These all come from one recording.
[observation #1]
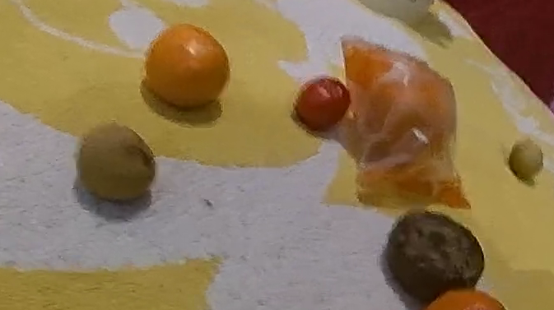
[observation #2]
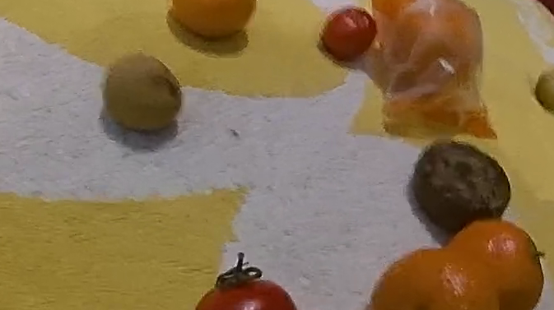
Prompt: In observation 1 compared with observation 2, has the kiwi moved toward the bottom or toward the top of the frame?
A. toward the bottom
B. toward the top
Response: A.

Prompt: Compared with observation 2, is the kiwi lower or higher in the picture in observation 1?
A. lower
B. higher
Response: A.

